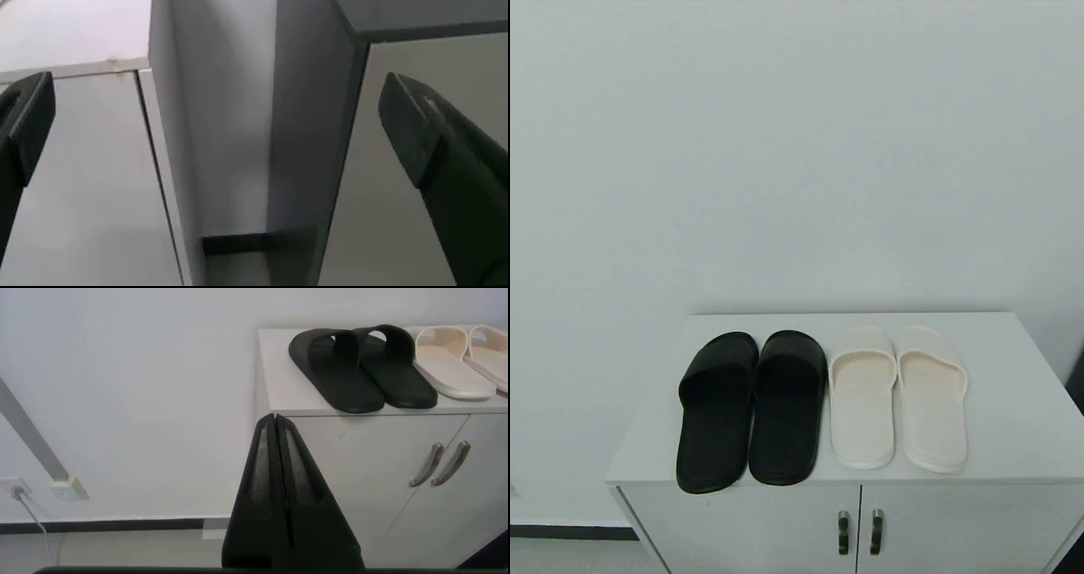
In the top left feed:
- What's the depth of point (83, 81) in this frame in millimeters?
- 337 millimeters
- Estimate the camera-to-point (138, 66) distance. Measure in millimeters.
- 334 millimeters
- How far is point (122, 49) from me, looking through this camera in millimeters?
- 335 millimeters
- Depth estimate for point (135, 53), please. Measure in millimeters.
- 333 millimeters
